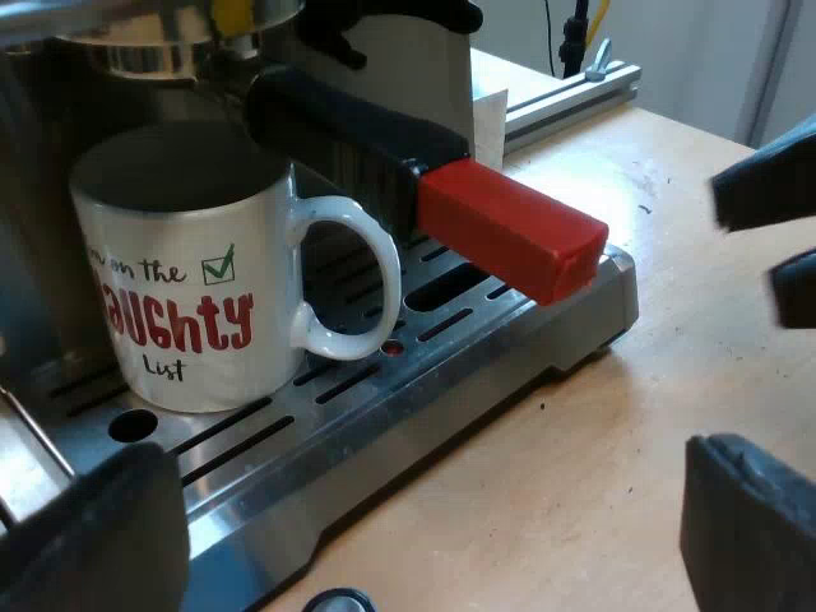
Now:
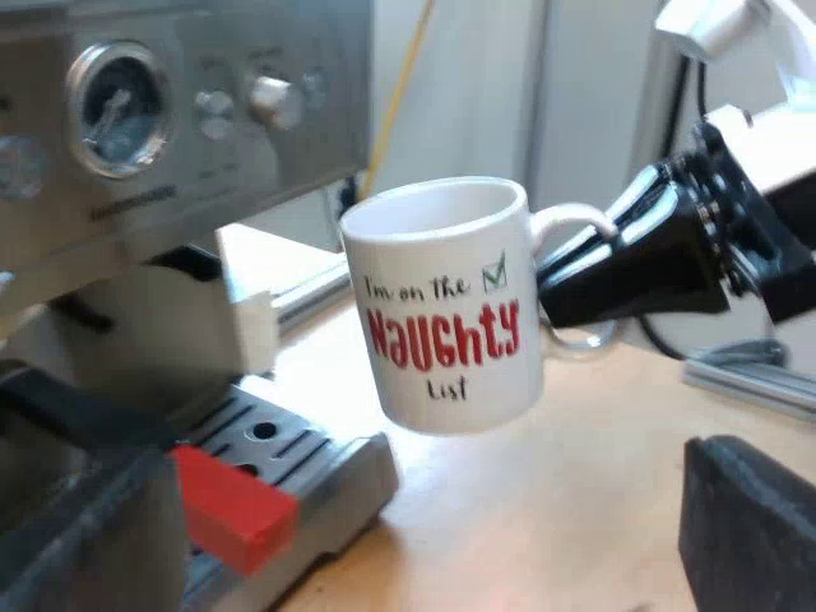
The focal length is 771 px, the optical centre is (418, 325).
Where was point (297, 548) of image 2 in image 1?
[527, 356]
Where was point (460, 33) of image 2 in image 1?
out of view
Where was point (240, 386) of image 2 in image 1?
hidden
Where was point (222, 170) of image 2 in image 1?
out of view
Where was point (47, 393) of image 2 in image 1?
[315, 91]
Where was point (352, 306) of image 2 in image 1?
[584, 136]
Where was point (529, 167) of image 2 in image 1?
[791, 18]
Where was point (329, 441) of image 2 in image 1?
hidden
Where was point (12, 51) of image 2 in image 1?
out of view
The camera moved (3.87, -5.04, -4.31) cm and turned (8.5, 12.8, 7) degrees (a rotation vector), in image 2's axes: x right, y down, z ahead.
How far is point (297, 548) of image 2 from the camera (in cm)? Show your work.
In image 1: (527, 356)
Lens distortion: small
Without the rotation = (527, 356) rotated by (-8.5, -12.8, -7) degrees = (364, 469)
Parallax in y = 469 - 548 = -79 px
Pixels from centre = 469 - 325 = 144 px
Depth = (focal length * move down - pixels from centre * move ahead) / parallax = (771 * (-5.04) - 144 * (-4.31)) / (-79) = (-3885.84 - (-620.64)) / (-79) = -3265.2 / (-79) = 41.3 cm
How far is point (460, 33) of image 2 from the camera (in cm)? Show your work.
In image 1: out of view, so can't triangulate
Depth by eye ≈ 139.0 cm
